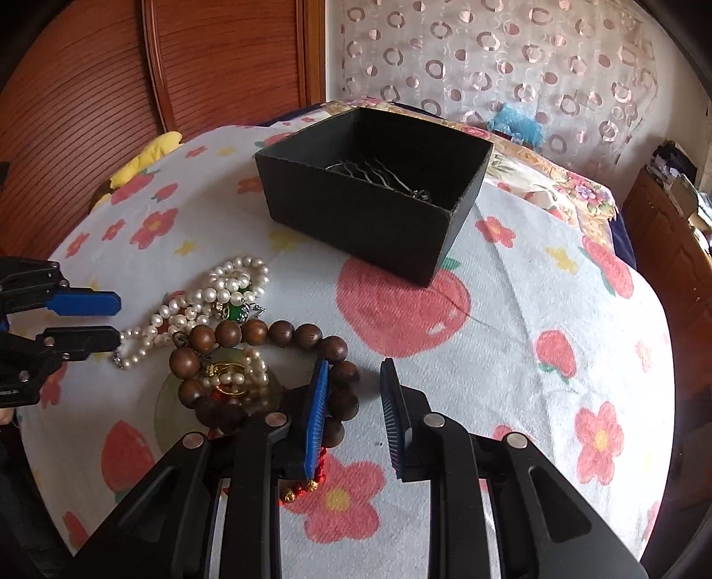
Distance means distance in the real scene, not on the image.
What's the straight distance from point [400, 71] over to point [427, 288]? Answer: 209.5 cm
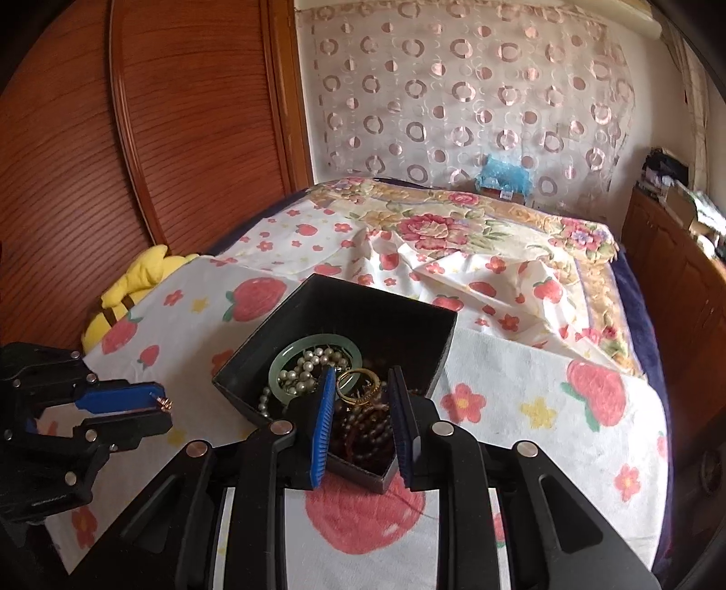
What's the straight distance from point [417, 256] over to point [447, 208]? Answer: 43.6 cm
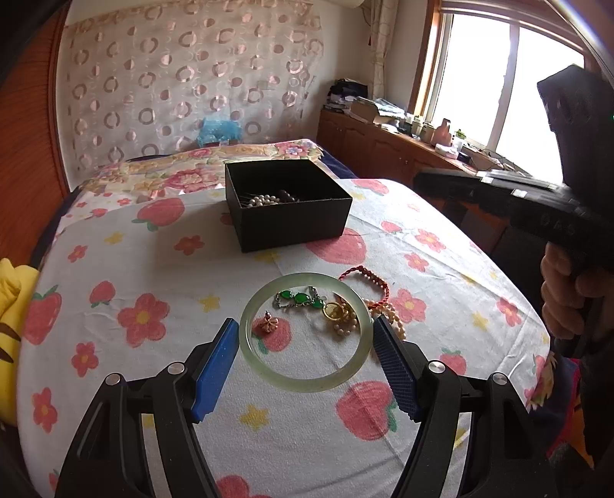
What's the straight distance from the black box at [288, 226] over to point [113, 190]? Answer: 105.1 cm
